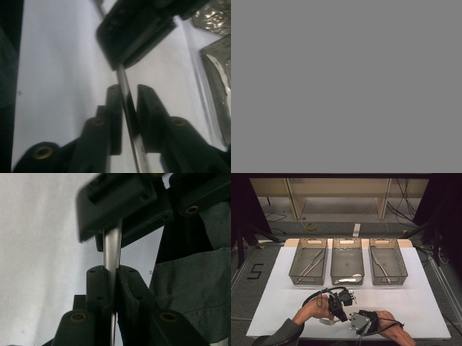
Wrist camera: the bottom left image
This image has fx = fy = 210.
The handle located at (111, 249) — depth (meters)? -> Approximately 0.091 meters.
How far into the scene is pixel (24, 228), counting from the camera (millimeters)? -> The camera is 140 millimeters from pixel (24, 228).
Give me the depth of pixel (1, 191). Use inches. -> 5.3 inches or so.
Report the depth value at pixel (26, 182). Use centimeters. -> That's 13.9 centimeters.
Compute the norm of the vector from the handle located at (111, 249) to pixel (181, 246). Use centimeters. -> ~16.1 centimeters
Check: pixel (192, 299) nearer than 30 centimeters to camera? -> Yep.
